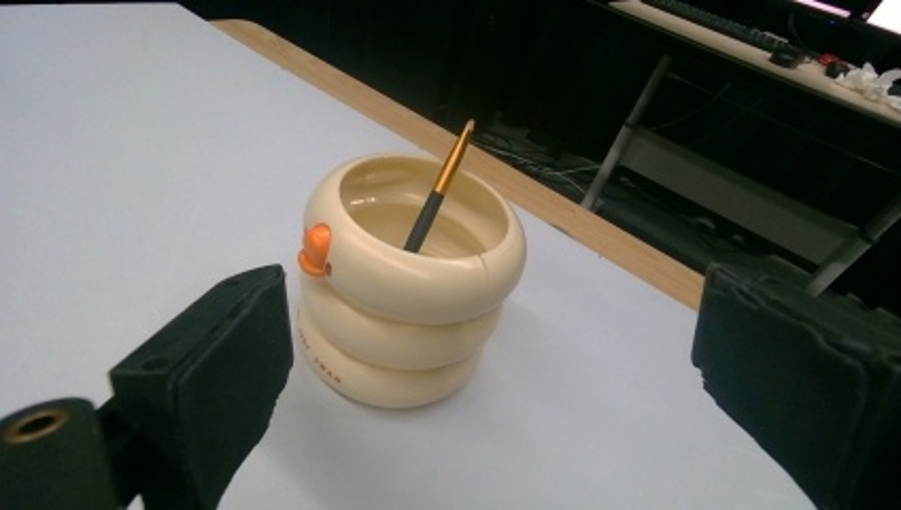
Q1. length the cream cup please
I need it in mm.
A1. approximately 127 mm

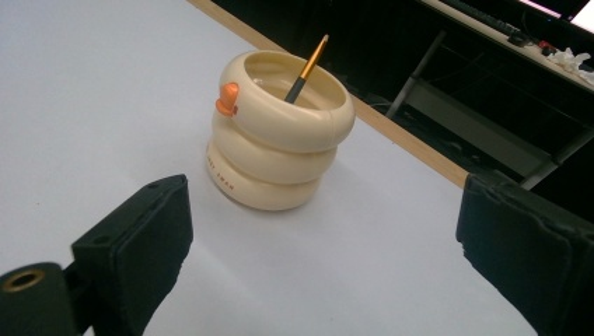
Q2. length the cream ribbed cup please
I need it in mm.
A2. approximately 129 mm

